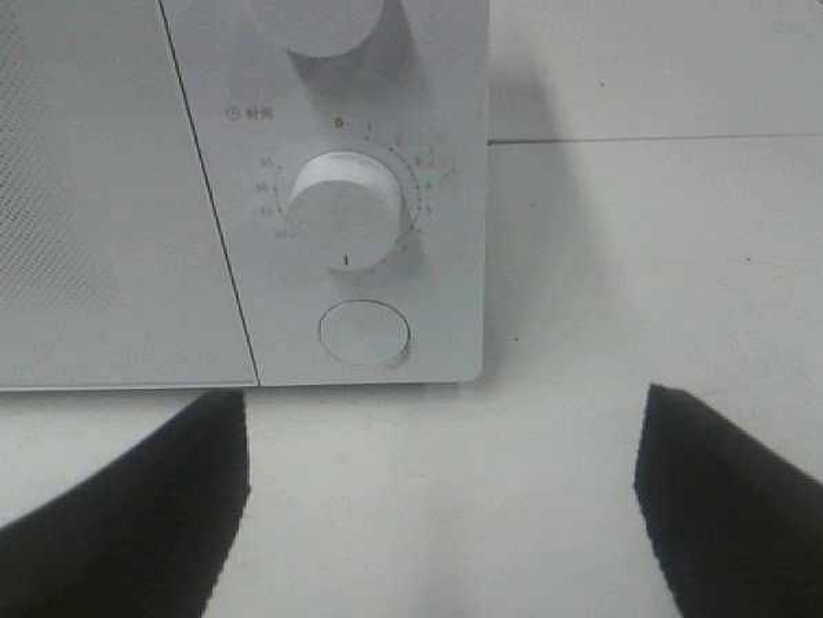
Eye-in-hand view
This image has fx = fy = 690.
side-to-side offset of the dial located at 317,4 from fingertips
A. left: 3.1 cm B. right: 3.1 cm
A. left: 3.1 cm
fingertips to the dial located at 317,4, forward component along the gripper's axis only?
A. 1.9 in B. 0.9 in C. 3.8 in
C. 3.8 in
